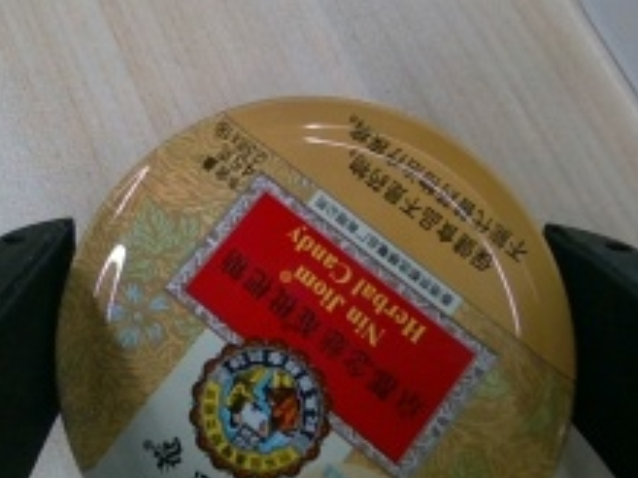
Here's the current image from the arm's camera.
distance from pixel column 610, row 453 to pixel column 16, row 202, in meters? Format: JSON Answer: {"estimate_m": 0.098}
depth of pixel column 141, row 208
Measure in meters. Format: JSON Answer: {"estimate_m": 0.087}
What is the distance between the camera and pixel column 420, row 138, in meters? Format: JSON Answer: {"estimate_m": 0.094}
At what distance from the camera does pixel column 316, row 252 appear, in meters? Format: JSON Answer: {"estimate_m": 0.089}
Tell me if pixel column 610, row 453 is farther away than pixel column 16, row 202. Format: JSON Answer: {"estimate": false}
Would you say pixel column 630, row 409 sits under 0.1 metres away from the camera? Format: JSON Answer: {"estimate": true}
